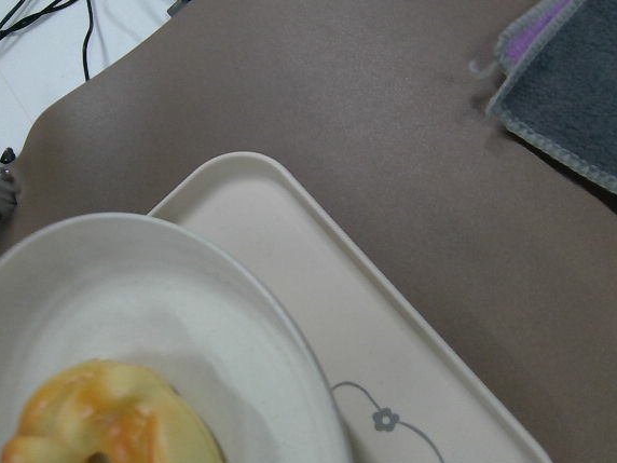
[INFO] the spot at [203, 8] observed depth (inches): 12
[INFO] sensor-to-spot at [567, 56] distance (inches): 9
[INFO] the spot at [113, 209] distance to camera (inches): 11
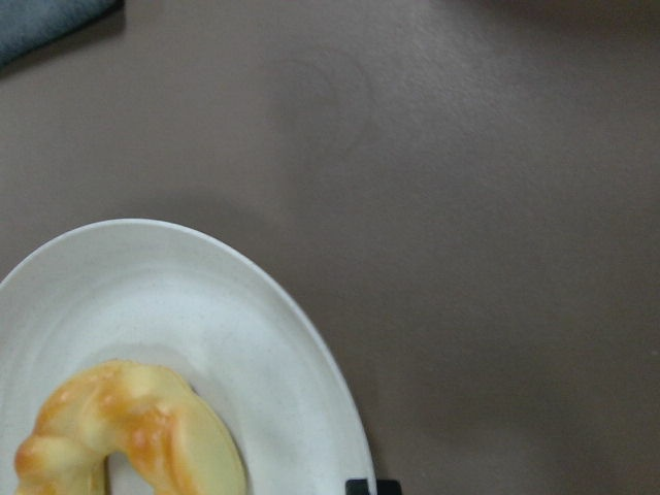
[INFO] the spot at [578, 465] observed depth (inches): 7
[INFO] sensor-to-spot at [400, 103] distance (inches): 8
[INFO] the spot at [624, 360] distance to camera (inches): 7
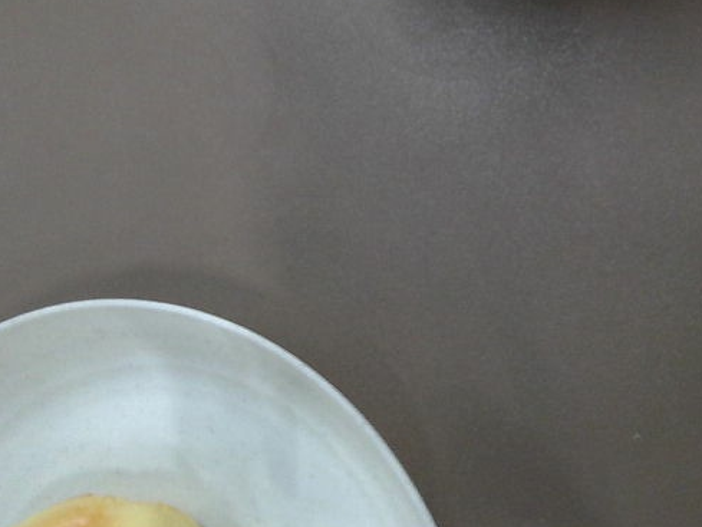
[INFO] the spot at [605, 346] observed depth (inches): 7
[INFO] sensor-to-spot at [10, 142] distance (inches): 9
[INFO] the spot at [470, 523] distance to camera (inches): 7
